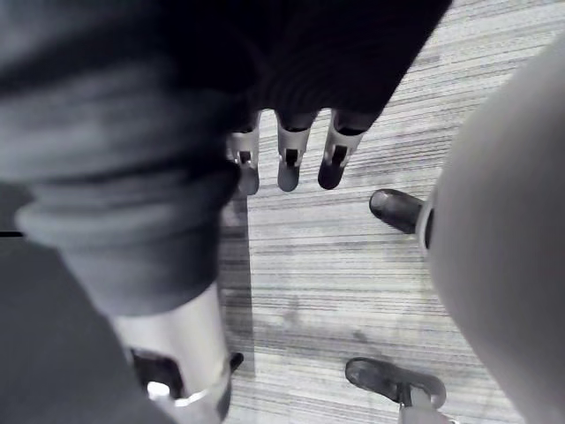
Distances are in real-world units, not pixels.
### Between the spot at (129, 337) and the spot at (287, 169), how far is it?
11.9 centimeters or so.

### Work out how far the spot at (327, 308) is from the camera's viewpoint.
58.2 centimeters.

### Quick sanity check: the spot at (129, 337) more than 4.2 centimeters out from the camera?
yes

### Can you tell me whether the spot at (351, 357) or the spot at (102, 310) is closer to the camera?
The spot at (102, 310), it seems.

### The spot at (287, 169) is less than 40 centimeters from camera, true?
yes

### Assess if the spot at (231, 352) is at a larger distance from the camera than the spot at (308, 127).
yes

